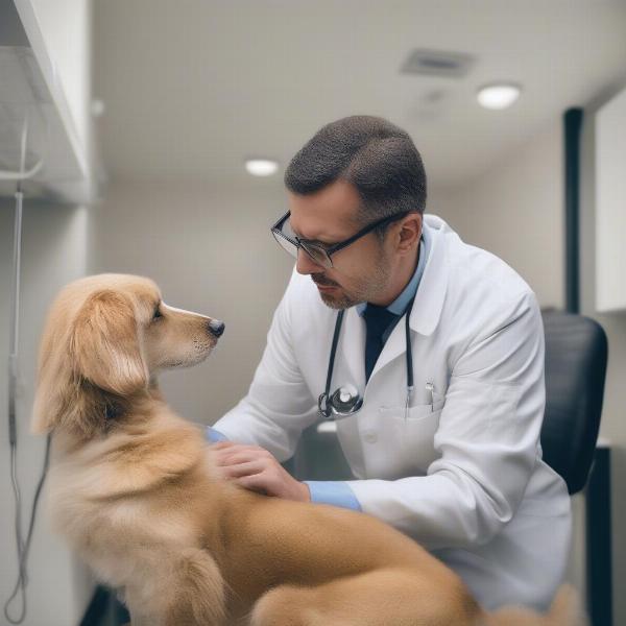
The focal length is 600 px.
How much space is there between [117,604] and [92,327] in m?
0.37

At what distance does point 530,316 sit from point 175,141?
0.66 meters

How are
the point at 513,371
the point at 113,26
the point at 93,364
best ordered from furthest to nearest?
the point at 113,26
the point at 513,371
the point at 93,364

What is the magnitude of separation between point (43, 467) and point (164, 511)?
0.89 feet

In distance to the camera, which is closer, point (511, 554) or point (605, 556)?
point (511, 554)

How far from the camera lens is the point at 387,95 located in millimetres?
1194

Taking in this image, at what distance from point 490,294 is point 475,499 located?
0.30 metres

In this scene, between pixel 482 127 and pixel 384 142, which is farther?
pixel 482 127

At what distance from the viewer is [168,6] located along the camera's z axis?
3.62ft

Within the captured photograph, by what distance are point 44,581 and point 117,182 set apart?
62 centimetres

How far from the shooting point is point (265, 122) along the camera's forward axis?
3.67 ft

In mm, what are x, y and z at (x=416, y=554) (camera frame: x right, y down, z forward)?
(131, 305, 757)

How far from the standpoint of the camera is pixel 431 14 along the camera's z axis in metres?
1.22

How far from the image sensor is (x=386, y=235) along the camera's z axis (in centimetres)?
88

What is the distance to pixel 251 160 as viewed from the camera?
3.48 feet

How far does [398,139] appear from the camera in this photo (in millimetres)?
837

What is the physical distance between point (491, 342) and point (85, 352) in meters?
0.55

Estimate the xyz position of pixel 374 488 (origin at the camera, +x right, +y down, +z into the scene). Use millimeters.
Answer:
(82, 236, 803)

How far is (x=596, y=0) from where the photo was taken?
126 centimetres

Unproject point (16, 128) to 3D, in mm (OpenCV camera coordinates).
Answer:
(-407, -252, 821)

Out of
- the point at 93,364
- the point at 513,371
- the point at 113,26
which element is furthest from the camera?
the point at 113,26

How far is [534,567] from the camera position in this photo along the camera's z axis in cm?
92

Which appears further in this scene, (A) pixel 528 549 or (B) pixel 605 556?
(B) pixel 605 556
